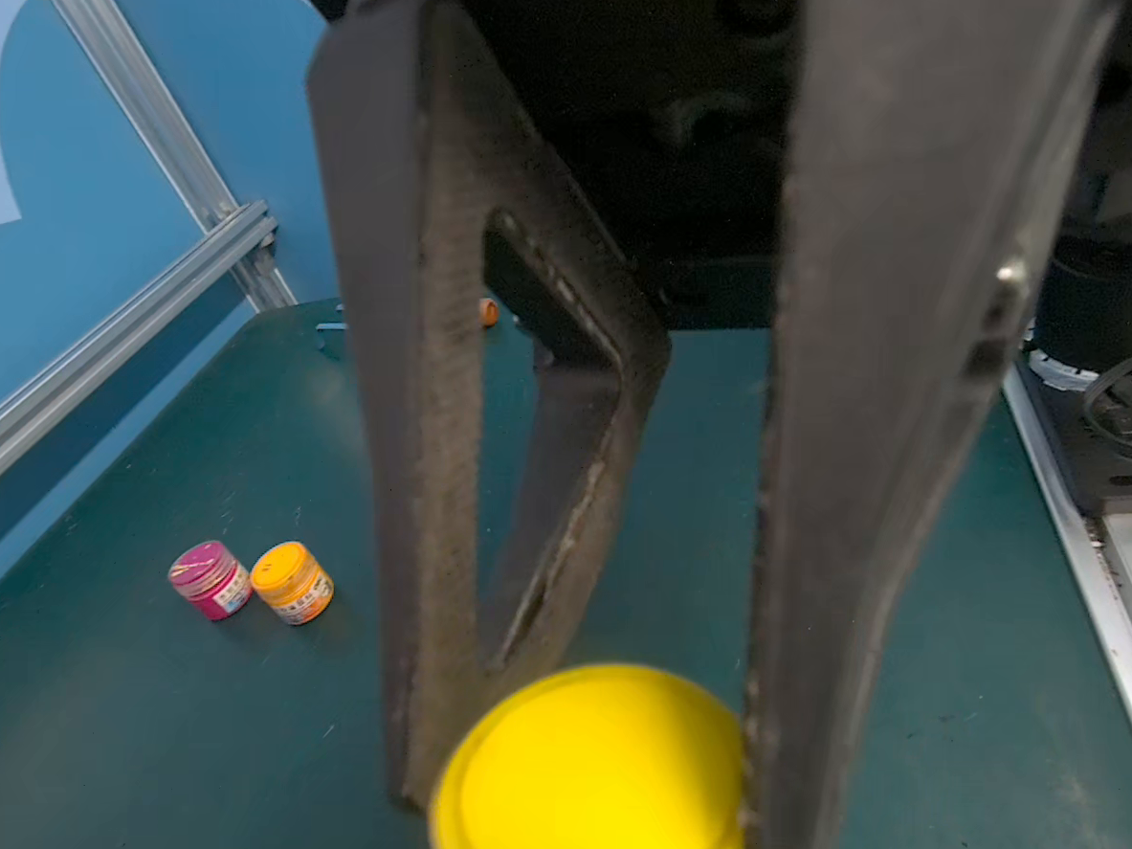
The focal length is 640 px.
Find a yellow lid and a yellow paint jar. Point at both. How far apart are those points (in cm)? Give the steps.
Yellow lid: pixel (588, 839), depth ≈ 6.3 cm
Yellow paint jar: pixel (295, 588), depth ≈ 35.2 cm
Difference across the image ≈ 17.1 cm
Depth difference = 35.2 − 6.3 = 28.9 cm
Distance = √(difference across the image² + depth difference²) = √(17.1² + 28.9²) = 33.6 cm
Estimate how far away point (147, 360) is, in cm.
58.9
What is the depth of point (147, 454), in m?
0.549
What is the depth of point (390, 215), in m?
0.069
